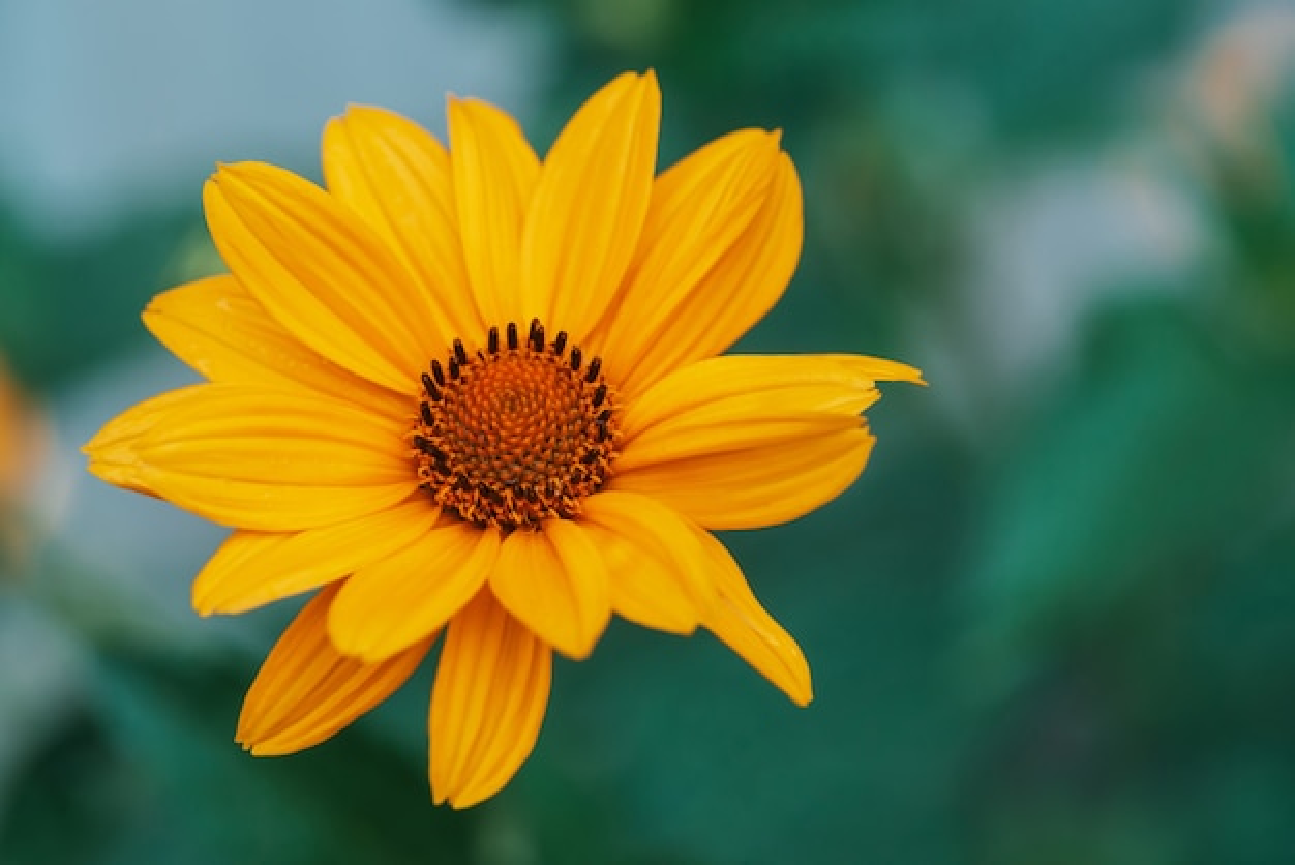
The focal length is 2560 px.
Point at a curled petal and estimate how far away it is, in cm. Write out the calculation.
Location: (751, 435)
Edge pixels: (619, 468), (917, 377)
Span in pixels = sqrt((917 - 619)^2 + (468 - 377)^2) = 312 px
True span ≈ 2.5 cm
Distance = focal length * true span / span in pixels = 2560 * 2.5 / 312 = 20.5 cm
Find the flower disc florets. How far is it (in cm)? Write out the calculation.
Location: (516, 429)
Edge pixels: (418, 474), (609, 385)
Span in pixels = sqrt((609 - 418)^2 + (474 - 385)^2) = 211 px
True span ≈ 1.9 cm
Distance = focal length * true span / span in pixels = 2560 * 1.9 / 211 = 23.1 cm
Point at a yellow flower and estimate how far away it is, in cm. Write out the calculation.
Location: (489, 414)
Edge pixels: (197, 582), (793, 265)
Span in pixels = sqrt((793 - 197)^2 + (582 - 265)^2) = 675 px
True span ≈ 5.7 cm
Distance = focal length * true span / span in pixels = 2560 * 5.7 / 675 = 21.6 cm
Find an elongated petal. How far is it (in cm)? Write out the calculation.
Location: (255, 456)
Edge pixels: (89, 443), (412, 472)
Span in pixels = sqrt((412 - 89)^2 + (472 - 443)^2) = 324 px
True span ≈ 2.7 cm
Distance = focal length * true span / span in pixels = 2560 * 2.7 / 324 = 21.3 cm
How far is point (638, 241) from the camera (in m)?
0.221
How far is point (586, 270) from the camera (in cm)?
22.1
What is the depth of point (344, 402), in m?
0.220
